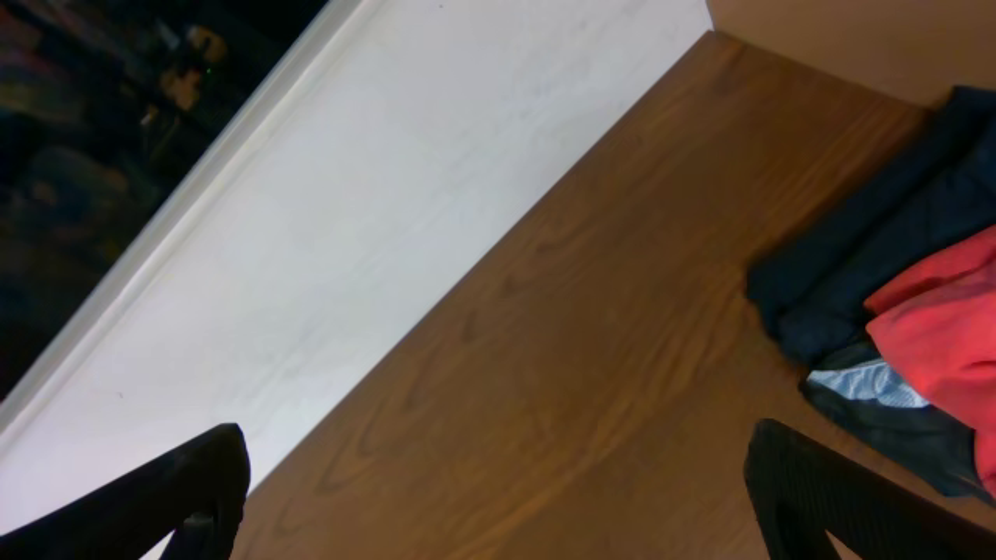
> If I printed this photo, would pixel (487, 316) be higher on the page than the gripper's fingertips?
Yes.
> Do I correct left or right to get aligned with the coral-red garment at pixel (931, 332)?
The answer is right.
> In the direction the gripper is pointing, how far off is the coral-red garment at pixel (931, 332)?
The coral-red garment at pixel (931, 332) is 8.9 inches ahead.
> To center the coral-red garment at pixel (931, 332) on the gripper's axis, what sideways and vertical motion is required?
The sideways and vertical offset from the gripper's axis to the coral-red garment at pixel (931, 332) is 11.7 inches to the right and 4.1 inches down.
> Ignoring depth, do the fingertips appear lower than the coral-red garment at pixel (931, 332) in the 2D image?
Yes.
